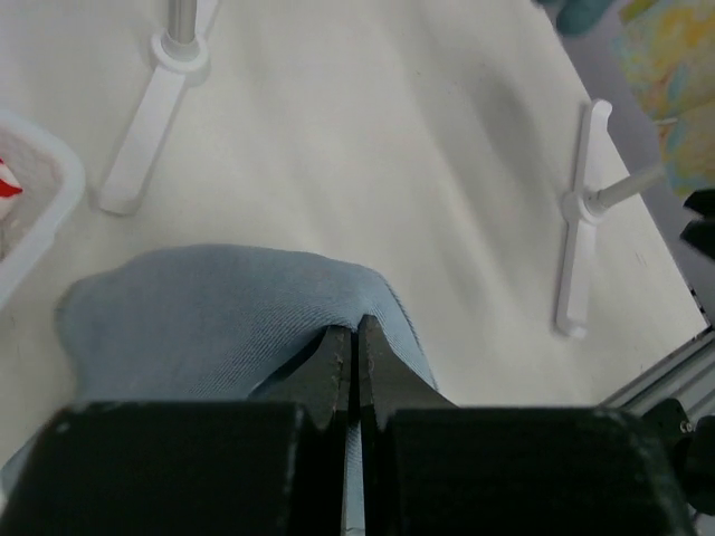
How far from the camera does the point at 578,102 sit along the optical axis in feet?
2.155

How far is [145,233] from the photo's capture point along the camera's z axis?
15.83 inches

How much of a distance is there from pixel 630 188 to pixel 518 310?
201 mm

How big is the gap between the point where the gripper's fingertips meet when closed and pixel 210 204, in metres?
0.326

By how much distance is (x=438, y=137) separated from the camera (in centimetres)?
54.7

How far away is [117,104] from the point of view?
423 millimetres

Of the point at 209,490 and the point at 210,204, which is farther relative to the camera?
the point at 210,204

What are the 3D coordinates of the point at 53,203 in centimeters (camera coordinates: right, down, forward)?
(-20.8, -4.6, 29.2)

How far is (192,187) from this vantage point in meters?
0.428

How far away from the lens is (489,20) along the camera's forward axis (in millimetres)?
635

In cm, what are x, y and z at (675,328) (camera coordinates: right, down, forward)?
(44.3, 8.1, 60.9)

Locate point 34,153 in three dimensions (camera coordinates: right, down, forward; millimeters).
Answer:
(-231, -83, 304)

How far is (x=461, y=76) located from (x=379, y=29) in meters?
0.126

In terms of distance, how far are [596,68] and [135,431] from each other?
0.837 meters

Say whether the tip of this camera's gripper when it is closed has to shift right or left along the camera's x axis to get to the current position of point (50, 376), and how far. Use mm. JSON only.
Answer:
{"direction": "left", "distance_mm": 249}

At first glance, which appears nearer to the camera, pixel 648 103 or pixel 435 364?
pixel 648 103

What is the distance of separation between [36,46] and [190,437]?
531mm

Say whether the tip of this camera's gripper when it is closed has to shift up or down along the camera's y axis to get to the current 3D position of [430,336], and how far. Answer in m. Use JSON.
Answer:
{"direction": "down", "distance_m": 0.053}

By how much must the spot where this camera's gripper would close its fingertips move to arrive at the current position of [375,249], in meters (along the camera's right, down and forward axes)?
(0.018, -0.042, 0.328)

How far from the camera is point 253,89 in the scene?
0.477 metres

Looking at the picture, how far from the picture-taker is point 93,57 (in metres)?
0.426

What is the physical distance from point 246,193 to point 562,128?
46.8 cm

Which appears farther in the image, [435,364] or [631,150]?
[631,150]

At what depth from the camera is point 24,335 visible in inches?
13.80

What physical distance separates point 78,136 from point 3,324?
0.586 feet

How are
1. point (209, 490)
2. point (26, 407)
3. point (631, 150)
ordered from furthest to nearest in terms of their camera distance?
point (631, 150) → point (26, 407) → point (209, 490)

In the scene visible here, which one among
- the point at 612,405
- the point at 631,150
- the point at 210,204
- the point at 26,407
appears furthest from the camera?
the point at 631,150
